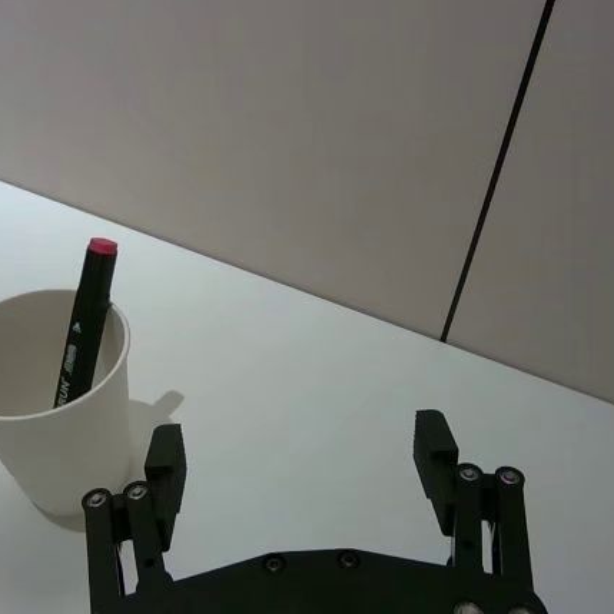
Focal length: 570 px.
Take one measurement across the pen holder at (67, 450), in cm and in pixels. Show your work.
True span ≈ 12.1 cm
Edges: (35, 292), (35, 503)
Span in the image = 503 − 292 = 211 px
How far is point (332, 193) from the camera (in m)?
0.420
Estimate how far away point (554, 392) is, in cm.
41.6
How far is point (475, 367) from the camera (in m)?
0.432
